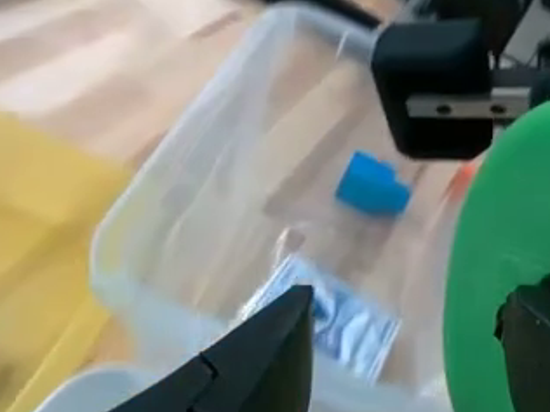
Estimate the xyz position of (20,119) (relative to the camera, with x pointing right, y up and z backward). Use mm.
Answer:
(-183, 63, -439)

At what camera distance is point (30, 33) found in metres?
0.510

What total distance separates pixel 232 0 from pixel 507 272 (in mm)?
588

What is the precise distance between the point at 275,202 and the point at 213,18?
0.828 ft

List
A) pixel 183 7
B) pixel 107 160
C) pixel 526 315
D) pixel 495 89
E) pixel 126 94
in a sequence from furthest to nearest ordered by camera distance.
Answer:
pixel 183 7, pixel 126 94, pixel 107 160, pixel 495 89, pixel 526 315

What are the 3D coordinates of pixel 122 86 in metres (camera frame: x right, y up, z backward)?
(-0.125, 0.100, -0.493)

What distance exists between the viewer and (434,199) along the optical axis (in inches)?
19.36

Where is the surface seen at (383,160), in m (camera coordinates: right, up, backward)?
(0.100, 0.042, -0.509)

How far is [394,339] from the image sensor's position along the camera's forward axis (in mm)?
382

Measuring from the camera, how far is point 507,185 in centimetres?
9.7

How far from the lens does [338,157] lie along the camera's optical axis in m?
0.499

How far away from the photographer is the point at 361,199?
0.460 m

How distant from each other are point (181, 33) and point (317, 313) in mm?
330

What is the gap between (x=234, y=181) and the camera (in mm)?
450

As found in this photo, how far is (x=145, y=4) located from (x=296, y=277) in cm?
34.7

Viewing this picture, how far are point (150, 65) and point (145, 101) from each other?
0.052 m

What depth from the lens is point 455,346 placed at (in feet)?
0.364

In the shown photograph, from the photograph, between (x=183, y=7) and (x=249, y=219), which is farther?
(x=183, y=7)

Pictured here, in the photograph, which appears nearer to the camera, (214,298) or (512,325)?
(512,325)

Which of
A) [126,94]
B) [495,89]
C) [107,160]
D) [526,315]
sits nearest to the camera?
[526,315]

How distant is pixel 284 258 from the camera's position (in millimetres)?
408

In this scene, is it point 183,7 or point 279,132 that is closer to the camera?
point 279,132
